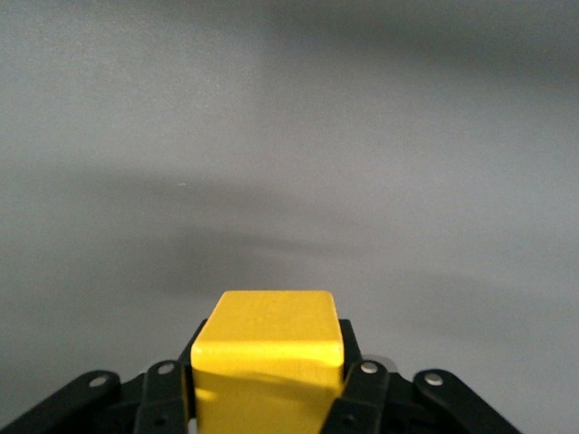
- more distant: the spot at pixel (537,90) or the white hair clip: Not in the image.
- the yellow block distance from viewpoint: 110 mm.
